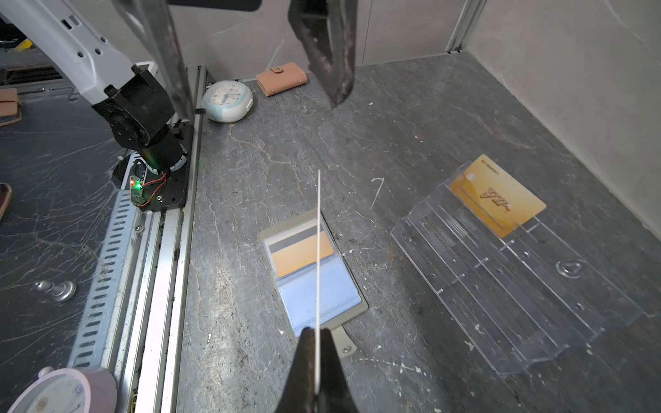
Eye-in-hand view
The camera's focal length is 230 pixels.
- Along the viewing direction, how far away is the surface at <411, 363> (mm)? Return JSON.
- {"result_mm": 278}
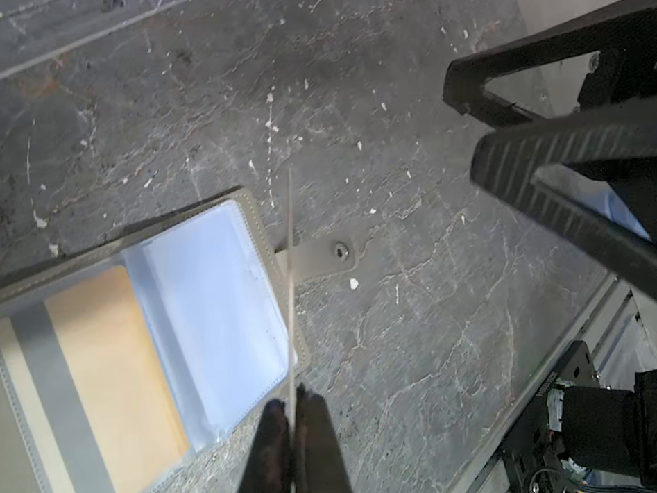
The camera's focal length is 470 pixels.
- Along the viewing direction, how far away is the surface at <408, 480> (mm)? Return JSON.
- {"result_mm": 341}
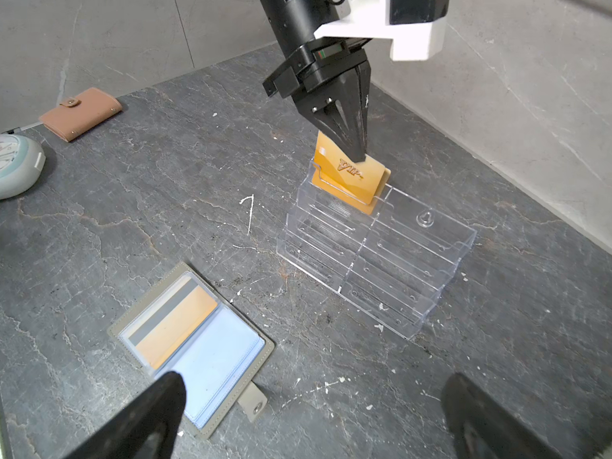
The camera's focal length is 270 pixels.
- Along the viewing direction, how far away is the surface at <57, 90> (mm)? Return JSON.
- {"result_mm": 541}
